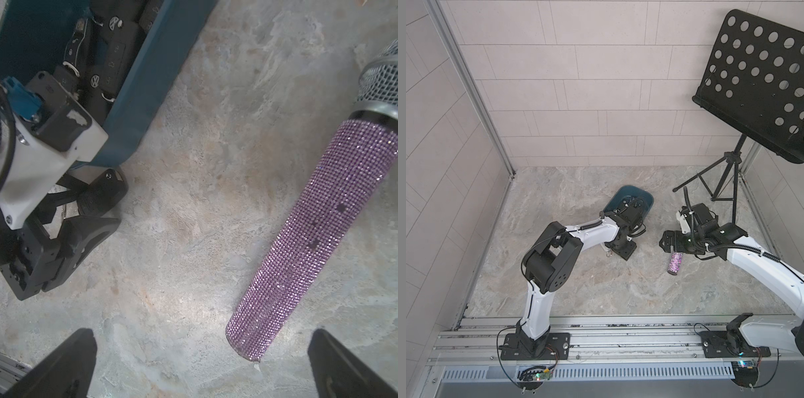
Sighting down the gripper, is the black car key located at (102, 192) within 5.1cm of that line? (yes/no)
No
Sighting down the gripper, is the purple rhinestone microphone located at (335, 214) within 5cm of that line? (yes/no)
No
What forward distance along the tool axis separates the fingertips from the purple rhinestone microphone located at (335, 214)?
Something like 7.3cm.
Forward gap along the tool axis between gripper tips and the black car key located at (102, 192)?
Around 16.5cm forward.
